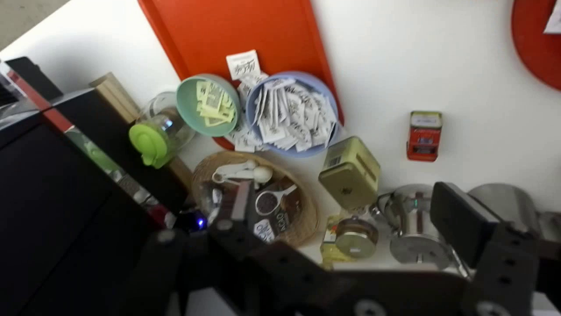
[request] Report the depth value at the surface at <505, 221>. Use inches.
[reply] 4.8 inches
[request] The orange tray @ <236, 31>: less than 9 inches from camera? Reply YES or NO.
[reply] NO
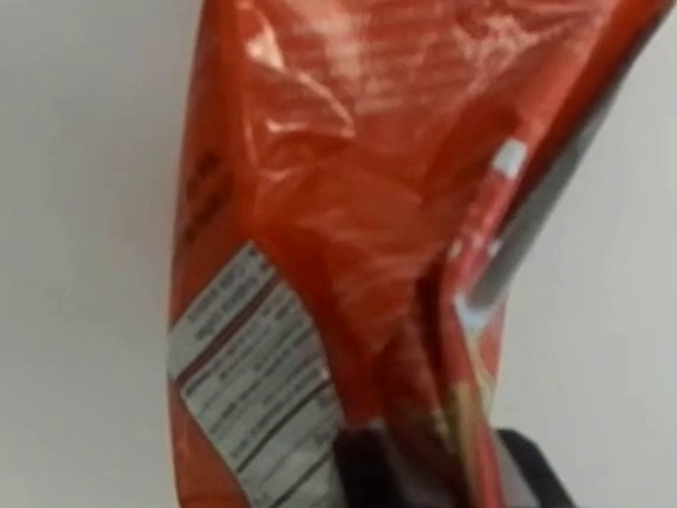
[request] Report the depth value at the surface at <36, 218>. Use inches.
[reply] 9.4 inches
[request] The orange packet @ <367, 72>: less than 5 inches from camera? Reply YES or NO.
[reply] NO
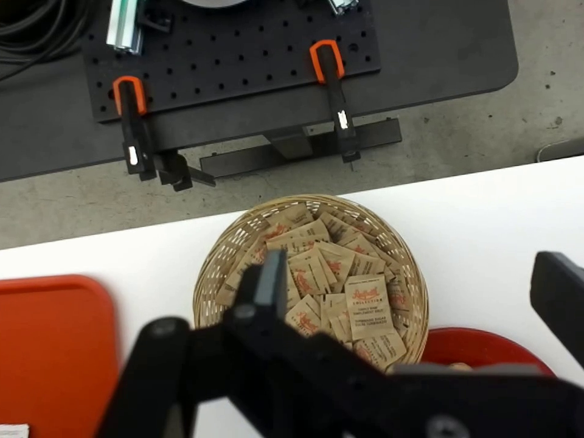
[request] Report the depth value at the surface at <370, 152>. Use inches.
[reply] 54.2 inches
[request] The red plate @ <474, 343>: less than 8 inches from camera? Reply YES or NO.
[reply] NO
